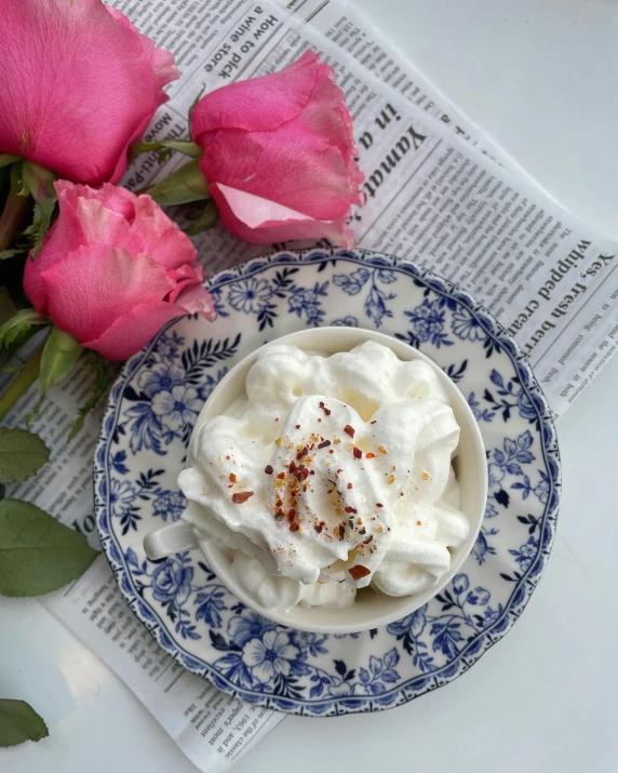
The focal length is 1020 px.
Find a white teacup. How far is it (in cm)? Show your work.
Location: (367, 597)
Edges: (231, 590), (458, 389)
Apparent size = sqrt((458 - 231)^2 + (590 - 389)^2) = 303 px
Actual size: about 9.4 cm
Depth = focal length * actual size / apparent size = 1020 * 9.4 / 303 = 31.6 cm
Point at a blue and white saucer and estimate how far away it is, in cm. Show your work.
Location: (162, 454)
Edges: (250, 701), (405, 263)
Apparent size = sqrt((405 - 250)^2 + (701 - 263)^2) = 465 px
Actual size: about 15.7 cm
Depth = focal length * actual size / apparent size = 1020 * 15.7 / 465 = 34.4 cm
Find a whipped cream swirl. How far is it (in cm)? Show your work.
Location: (330, 478)
Edges: (183, 517), (457, 443)
Apparent size = sqrt((457 - 183)^2 + (517 - 443)^2) = 284 px
Actual size: about 8.3 cm
Depth = focal length * actual size / apparent size = 1020 * 8.3 / 284 = 29.8 cm
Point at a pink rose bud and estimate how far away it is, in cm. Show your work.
Location: (280, 155)
Edges: (258, 79), (306, 237)
Apparent size = sqrt((306 - 258)^2 + (237 - 79)^2) = 165 px
Actual size: about 5.2 cm
Depth = focal length * actual size / apparent size = 1020 * 5.2 / 165 = 32.1 cm
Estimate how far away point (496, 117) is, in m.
0.382
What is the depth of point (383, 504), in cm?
29.0
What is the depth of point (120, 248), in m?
0.305
